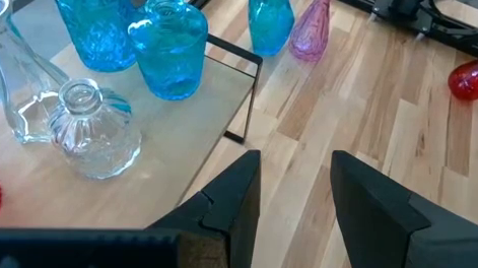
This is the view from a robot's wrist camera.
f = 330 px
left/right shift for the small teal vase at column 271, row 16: 0.01 m left.
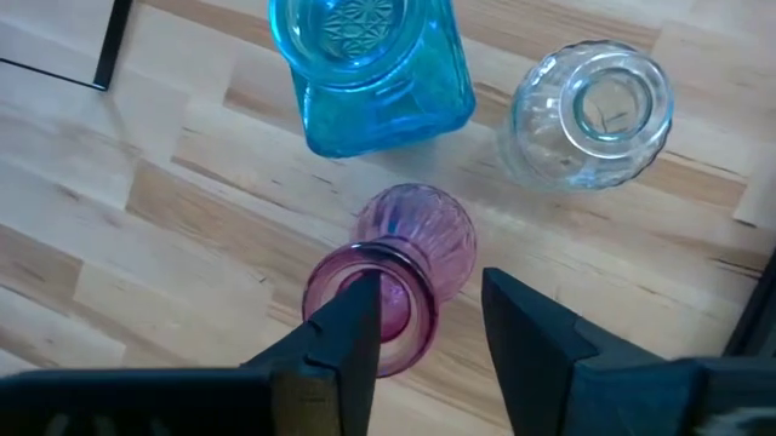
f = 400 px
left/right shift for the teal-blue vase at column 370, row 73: 0.02 m left.
